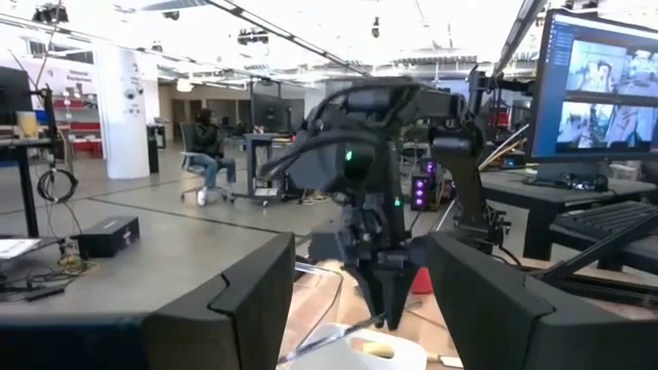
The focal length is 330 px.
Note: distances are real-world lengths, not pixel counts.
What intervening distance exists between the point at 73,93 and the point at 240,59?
2376 mm

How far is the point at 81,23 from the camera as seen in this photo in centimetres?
425.7

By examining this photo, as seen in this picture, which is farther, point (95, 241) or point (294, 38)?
point (294, 38)

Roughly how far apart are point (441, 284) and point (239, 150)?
4926 millimetres

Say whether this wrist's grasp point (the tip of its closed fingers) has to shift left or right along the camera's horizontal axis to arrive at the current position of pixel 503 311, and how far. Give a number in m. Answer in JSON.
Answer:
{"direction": "right", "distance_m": 0.025}

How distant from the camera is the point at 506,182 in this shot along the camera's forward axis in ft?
3.592

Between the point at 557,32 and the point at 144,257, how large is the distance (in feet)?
8.607

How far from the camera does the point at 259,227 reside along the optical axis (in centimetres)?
284.8

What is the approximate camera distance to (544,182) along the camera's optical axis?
3.561 feet

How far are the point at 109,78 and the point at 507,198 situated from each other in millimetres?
4946

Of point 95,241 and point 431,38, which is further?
point 431,38

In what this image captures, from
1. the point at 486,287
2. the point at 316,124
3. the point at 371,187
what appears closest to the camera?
the point at 486,287

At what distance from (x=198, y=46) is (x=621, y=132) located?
16.386ft

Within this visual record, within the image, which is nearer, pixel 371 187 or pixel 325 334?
pixel 371 187

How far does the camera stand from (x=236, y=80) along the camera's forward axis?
490.7 centimetres

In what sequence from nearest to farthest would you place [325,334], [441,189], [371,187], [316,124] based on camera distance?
[316,124] → [371,187] → [325,334] → [441,189]

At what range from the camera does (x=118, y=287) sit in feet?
6.665

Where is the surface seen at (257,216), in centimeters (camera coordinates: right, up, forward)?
(-69.2, -26.4, 310.1)

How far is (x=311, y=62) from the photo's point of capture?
196.53 inches

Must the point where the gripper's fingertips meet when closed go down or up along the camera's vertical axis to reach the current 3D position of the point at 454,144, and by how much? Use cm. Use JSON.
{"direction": "up", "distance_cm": 9.7}

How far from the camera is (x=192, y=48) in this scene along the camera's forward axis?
4.715 m

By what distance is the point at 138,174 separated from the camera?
14.942 ft

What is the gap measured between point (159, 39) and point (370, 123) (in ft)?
17.517

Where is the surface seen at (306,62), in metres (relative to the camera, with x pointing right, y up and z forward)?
(-0.375, 1.888, 4.986)

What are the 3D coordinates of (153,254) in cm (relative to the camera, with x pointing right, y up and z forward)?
(-130.7, -48.7, 242.7)

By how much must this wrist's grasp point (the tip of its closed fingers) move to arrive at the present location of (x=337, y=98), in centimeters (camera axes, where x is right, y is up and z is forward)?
(-0.5, 10.1, 19.3)

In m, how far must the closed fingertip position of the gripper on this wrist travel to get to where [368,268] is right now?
0.251
